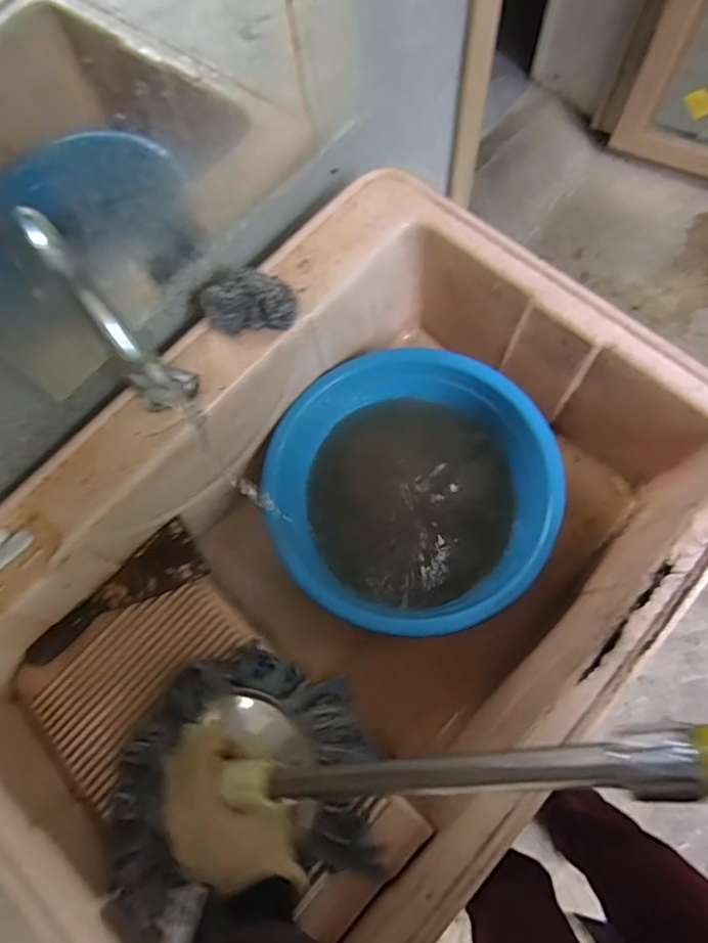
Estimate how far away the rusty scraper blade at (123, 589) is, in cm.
66.0
